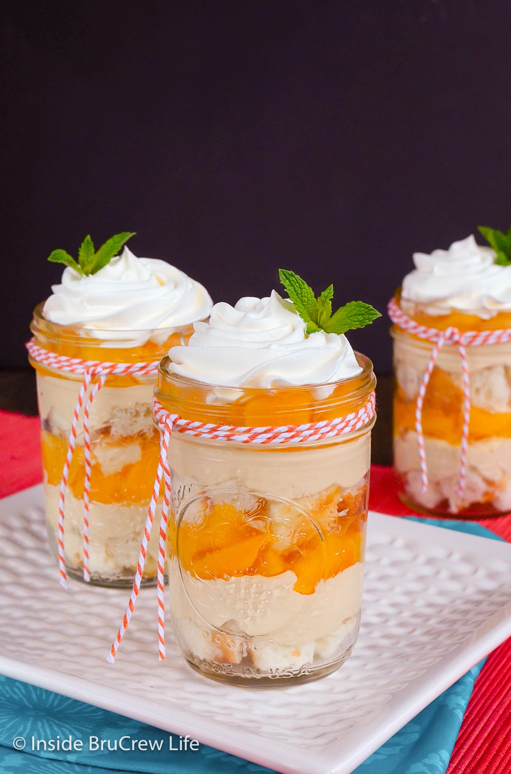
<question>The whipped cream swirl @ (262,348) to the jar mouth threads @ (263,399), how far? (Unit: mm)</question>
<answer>22 millimeters.</answer>
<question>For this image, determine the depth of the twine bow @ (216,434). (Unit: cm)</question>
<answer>53.0 centimeters.</answer>
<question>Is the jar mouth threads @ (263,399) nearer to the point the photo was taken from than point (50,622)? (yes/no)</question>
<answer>Yes.</answer>
